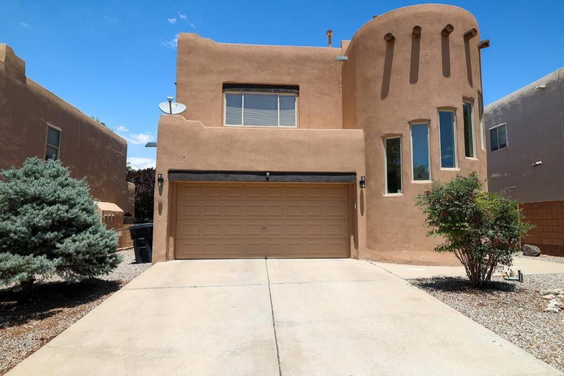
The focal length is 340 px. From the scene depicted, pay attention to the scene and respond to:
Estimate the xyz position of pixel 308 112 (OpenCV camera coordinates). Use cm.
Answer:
(94, -274, 1220)

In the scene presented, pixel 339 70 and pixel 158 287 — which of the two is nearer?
pixel 158 287

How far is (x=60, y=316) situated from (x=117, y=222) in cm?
982

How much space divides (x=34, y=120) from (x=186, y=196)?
6.69 m

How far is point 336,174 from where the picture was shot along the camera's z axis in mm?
10281

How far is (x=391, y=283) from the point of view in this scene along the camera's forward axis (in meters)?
7.28

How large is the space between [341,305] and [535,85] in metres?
13.6

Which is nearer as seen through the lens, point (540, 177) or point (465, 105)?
point (465, 105)

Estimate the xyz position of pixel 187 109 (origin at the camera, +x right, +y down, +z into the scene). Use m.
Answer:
(-3.29, -2.74, 11.81)

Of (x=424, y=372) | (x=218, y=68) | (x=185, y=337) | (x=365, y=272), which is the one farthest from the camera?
(x=218, y=68)

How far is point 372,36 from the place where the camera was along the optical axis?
10695 millimetres

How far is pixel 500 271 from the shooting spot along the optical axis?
8195mm

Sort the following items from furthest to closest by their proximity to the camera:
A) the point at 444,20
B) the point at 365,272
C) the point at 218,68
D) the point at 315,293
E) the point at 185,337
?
1. the point at 218,68
2. the point at 444,20
3. the point at 365,272
4. the point at 315,293
5. the point at 185,337

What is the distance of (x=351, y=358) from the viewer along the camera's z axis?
4016 millimetres

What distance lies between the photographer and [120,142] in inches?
750

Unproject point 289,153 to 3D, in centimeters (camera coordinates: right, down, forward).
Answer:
(24, -103, 1024)

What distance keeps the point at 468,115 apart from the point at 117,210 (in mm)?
14341

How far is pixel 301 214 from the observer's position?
34.1 feet

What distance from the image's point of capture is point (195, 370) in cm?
377

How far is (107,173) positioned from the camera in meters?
17.4

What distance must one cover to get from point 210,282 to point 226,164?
3.79 m

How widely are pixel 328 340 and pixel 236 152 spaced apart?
671 centimetres

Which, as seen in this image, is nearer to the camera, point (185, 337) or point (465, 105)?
point (185, 337)
